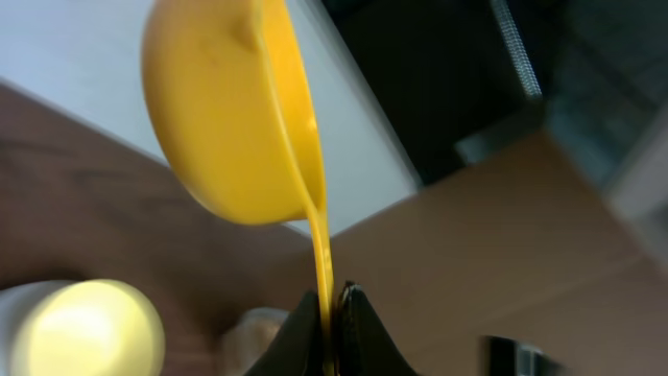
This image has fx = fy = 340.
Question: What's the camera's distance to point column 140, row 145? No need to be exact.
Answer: About 0.57 m

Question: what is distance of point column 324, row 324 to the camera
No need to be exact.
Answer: About 0.08 m

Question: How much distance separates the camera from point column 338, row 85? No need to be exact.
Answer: About 0.62 m

